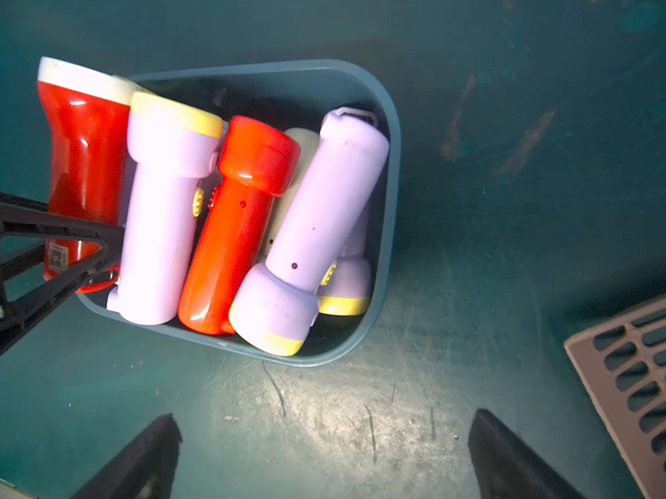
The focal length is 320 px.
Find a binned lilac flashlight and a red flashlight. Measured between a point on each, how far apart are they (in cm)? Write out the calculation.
Binned lilac flashlight: pixel (274, 306), depth ≈ 16.4 cm
Red flashlight: pixel (259, 158), depth ≈ 18.0 cm
Difference across the image ≈ 7.7 cm
Depth difference = 18.0 - 16.4 = 1.6 cm
Straight-line distance = √(difference across the image² + depth difference²) = √(7.7² + 1.6²) = 7.9 cm
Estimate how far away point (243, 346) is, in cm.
18.3
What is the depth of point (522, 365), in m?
0.198
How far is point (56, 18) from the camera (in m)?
0.365
